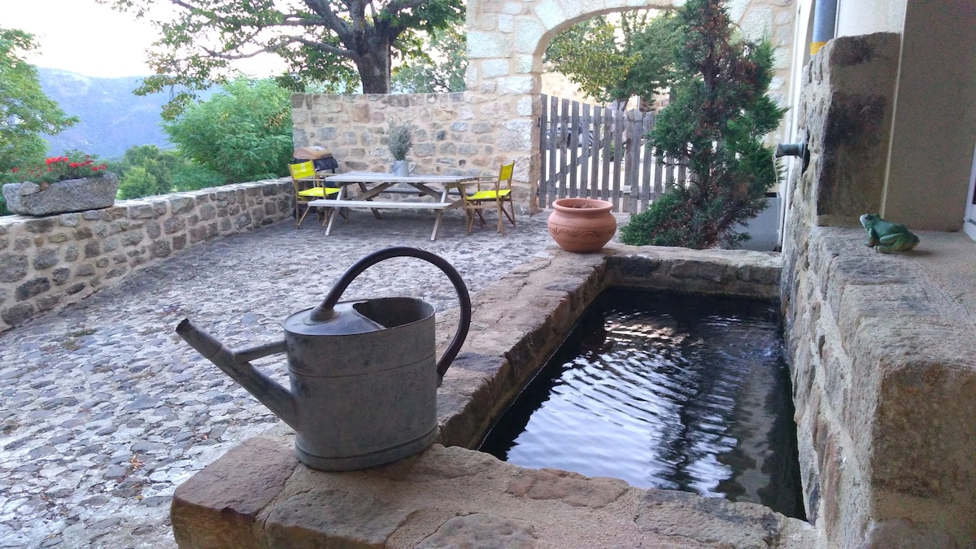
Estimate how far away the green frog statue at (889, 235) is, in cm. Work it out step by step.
Edge pixels: (859, 219), (919, 242)
Real size ≈ 18.2 cm
Apparent size = √((919 − 859)² + (242 − 219)²) = 64 px
Focal length ≈ 650 px
Distance = focal length × real size ÷ apparent size = 650 × 18.2 ÷ 64 = 184.8 cm
